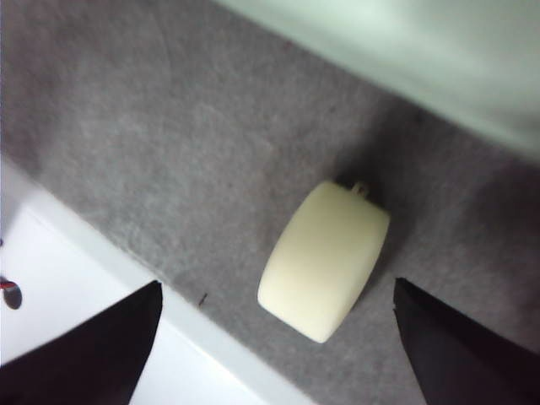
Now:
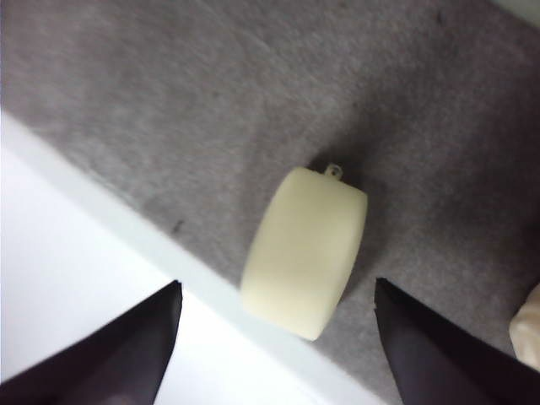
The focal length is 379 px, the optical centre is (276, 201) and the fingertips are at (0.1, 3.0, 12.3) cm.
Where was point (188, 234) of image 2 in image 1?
[212, 307]
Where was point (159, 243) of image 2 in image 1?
[187, 313]
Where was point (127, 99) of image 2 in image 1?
[157, 190]
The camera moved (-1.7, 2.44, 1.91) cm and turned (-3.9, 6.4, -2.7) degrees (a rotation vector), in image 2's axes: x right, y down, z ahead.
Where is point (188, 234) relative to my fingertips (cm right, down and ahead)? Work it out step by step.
Same point in image 1: (212, 307)
Lens distortion: small
Corrected for the turn = (212, 307) rotated by (3.9, -6.4, 2.7) degrees = (164, 278)
Shift in y = 278 - 234 = 44 px
Pixels from centre = 278 - 201 = 77 px
Depth = (focal length * move down - pixels from centre * move ahead) / shift = (379 * 2.44 - 77 * 1.91) / 44 = (924.76 - 147.07) / 44 = 777.69 / 44 = 17.7 cm
Right of the camera = (x - centre x) * depth / focal length = (188 - 276) * 17.7 / 379 = -4.1 cm
Down from the camera = (y - centre y) * depth / focal length = (234 - 201) * 17.7 / 379 = 1.5 cm
From the fingertips = (right, down, depth) - fingertips = (-4.1, 1.5, 17.7) - (0.1, 3.0, 12.3) = (-4.2, -1.5, 5.4) cm
Is that point where the fingertips would close? no
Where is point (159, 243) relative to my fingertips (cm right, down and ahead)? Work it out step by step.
Same point in image 1: (187, 313)
Lens distortion: small
Corrected for the turn = (187, 313) rotated by (3.9, -6.4, 2.7) degrees = (138, 283)
Shift in y = 283 - 243 = 40 px
Pixels from centre = 283 - 201 = 82 px
Depth = (focal length * move down - pixels from centre * move ahead) / shift = (379 * 2.44 - 82 * 1.91) / 40 = (924.76 - 156.62) / 40 = 768.14 / 40 = 19.2 cm
Right of the camera = (x - centre x) * depth / focal length = (159 - 276) * 19.2 / 379 = -5.9 cm
Down from the camera = (y - centre y) * depth / focal length = (243 - 201) * 19.2 / 379 = 2.1 cm
From the fingertips = (right, down, depth) - fingertips = (-5.9, 2.1, 19.2) - (0.1, 3.0, 12.3) = (-6.0, -0.9, 6.9) cm
Is that point where the fingertips would close? no
